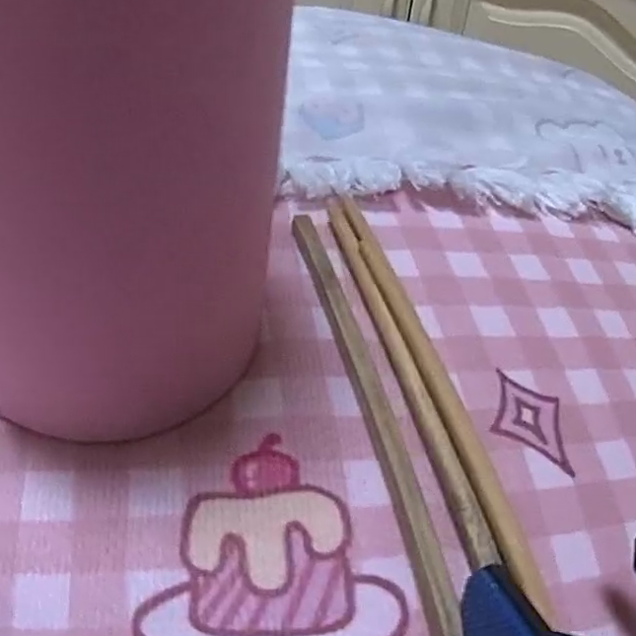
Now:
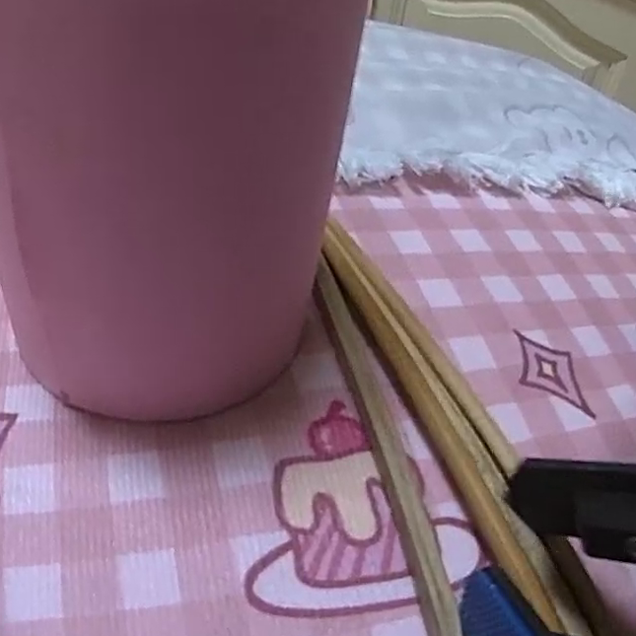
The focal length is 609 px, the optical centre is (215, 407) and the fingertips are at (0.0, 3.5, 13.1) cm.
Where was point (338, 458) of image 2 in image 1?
[260, 496]
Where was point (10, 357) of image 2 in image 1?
out of view
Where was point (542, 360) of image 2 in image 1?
[523, 405]
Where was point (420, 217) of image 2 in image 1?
[413, 236]
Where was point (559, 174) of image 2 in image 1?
[582, 195]
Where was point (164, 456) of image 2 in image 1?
[80, 477]
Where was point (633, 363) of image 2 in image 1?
[633, 415]
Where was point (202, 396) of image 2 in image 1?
[122, 420]
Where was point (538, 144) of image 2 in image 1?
[566, 161]
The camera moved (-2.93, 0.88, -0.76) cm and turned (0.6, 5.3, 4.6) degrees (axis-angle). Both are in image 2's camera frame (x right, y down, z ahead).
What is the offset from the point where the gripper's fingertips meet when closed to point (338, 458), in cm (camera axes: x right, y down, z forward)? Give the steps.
Same point in image 1: (260, 496)
Lens distortion: small
Without the rotation = (260, 496) rotated by (-0.6, -5.3, -4.6) degrees = (211, 501)
Shift in x = 211 - 338 = -127 px
Pixels from centre = 211 - 215 = -4 px
Depth = (focal length · move right - pixels from centre · move ahead) / shift = (609 · (-2.93) - (-4) · (-0.76)) / (-127) = (-1784.37 - 3.04) / (-127) = -1787.41 / (-127) = 14.1 cm
Right of the camera = (x - centre x) · depth / focal length = (338 - 215) · 14.1 / 609 = 2.8 cm
Down from the camera = (y - centre y) · depth / focal length = (458 - 407) · 14.1 / 609 = 1.2 cm
Offset = (right, down, depth) - fingertips = (2.8, 1.2, 14.1) - (0.0, 3.5, 13.1) = (2.8, -2.3, 1.0) cm
Between the fingers? no
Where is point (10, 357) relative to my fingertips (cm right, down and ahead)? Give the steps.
Same point in image 1: out of view, so can't triangulate
Estimated depth ≈ 15.1 cm
Right of the camera ≈ -5.3 cm
Down from the camera ≈ -1.3 cm
Offset = (right, down, depth) - fingertips = (-5.3, -1.3, 15.1) - (0.0, 3.5, 13.1) = (-5.3, -4.8, 2.0) cm
Between the fingers? no
